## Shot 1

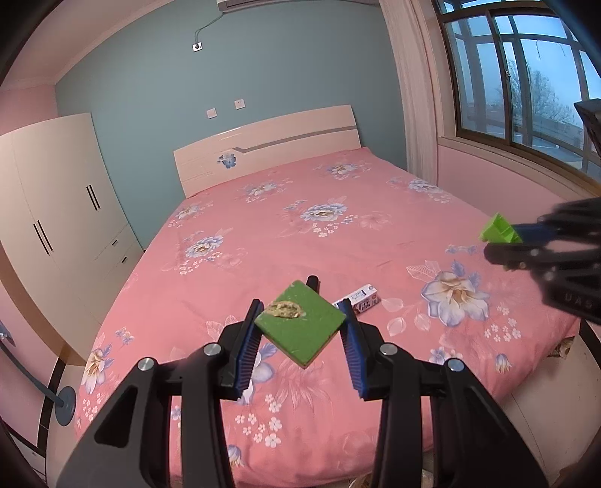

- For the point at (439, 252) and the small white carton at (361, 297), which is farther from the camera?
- The point at (439, 252).
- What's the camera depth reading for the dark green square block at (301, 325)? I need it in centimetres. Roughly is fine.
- 9 cm.
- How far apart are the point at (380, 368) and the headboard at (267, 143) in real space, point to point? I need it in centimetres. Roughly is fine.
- 213 cm.
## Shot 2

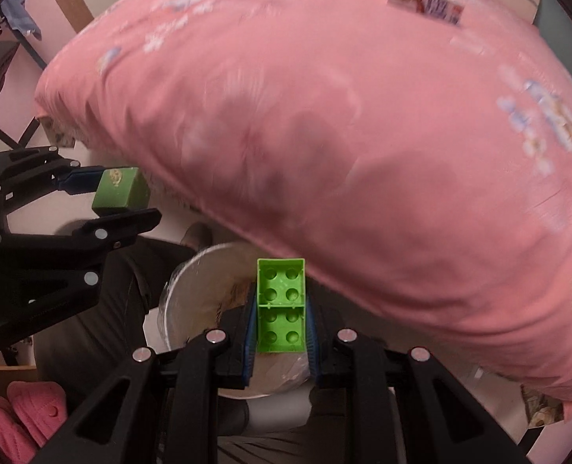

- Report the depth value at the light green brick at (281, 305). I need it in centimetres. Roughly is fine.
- 10 cm.
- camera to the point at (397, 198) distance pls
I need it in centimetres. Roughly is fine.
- 13 cm.
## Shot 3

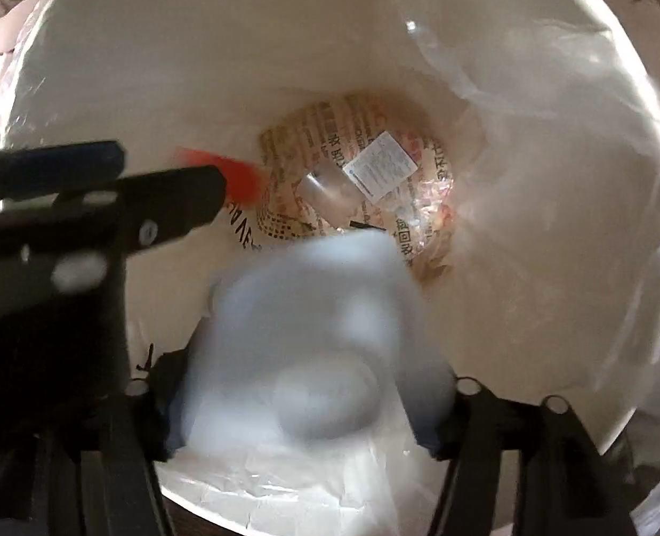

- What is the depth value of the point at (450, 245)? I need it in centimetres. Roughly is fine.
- 25 cm.
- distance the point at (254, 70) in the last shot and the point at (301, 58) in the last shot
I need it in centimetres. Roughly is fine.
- 3 cm.
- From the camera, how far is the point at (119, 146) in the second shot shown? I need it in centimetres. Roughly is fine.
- 23 cm.
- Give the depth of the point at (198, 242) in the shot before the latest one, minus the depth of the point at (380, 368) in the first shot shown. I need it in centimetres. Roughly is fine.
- 55 cm.
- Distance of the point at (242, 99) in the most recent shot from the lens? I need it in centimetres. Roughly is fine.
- 18 cm.
